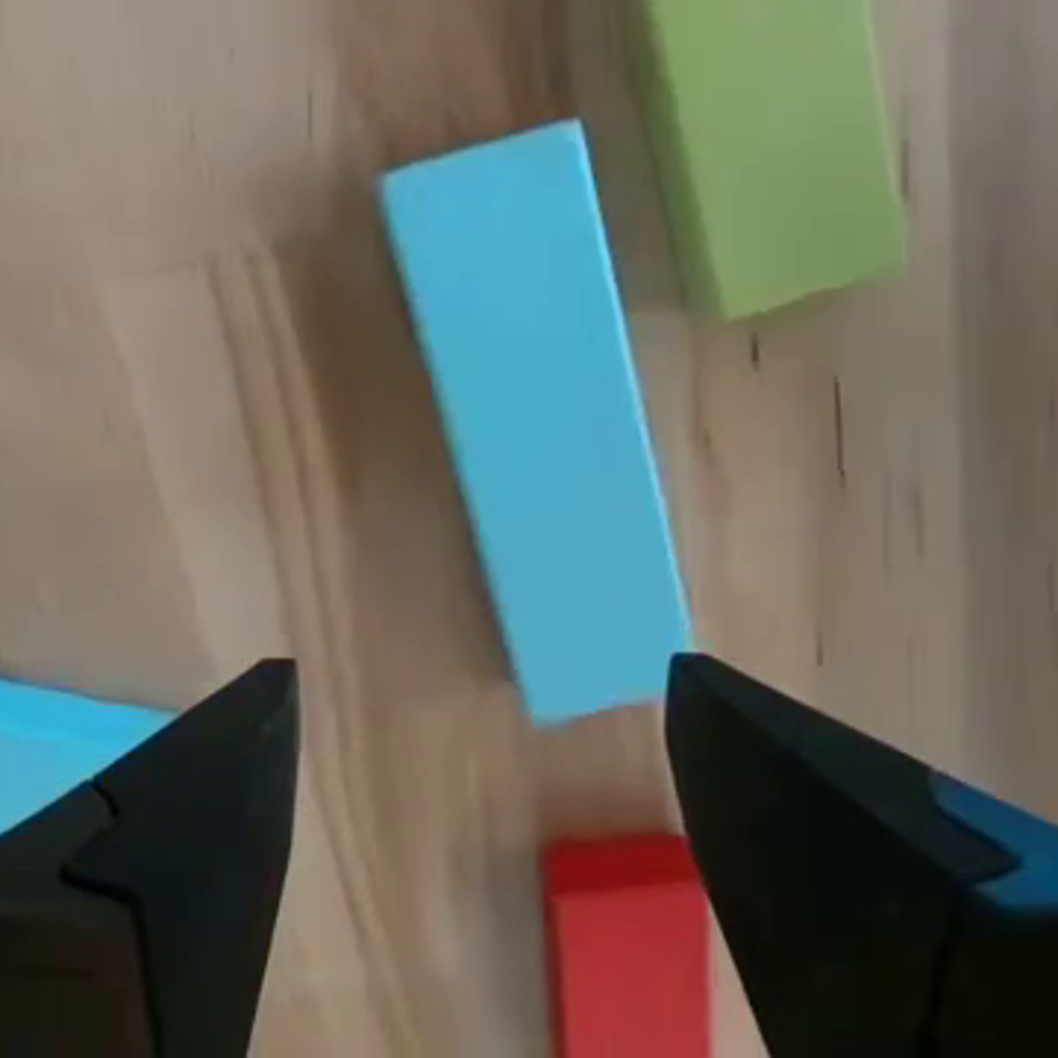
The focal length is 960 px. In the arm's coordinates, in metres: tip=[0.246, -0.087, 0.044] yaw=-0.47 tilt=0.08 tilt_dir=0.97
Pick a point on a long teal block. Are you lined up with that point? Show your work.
Long teal block: at (533, 418)
Spot straight below the gripper: (461, 546)
Gap right in the image ≈ 0.009 m
Gap up in the image ≈ 0.025 m
Image right, in the arm's axes = (cos(yaw), sin(yaw)) = (cos(-0.47), sin(-0.47)) = (0.892, -0.453)
Image up, in the arm's axes = (-sin(yaw), cos(yaw)) = (0.453, 0.892)
Move = gap right × image right + gap up × image up = 0.009 × (0.892, -0.453) + 0.025 × (0.453, 0.892) = (0.019, 0.018) m
Target = tip + move = (0.246, -0.087) + (0.019, 0.018) = (0.265, -0.069) m
Length of the move = √(0.019² + 0.018²) = 0.026 m
Lined up (within 0.02 m)? 0.026 ≥ 0.02, so no
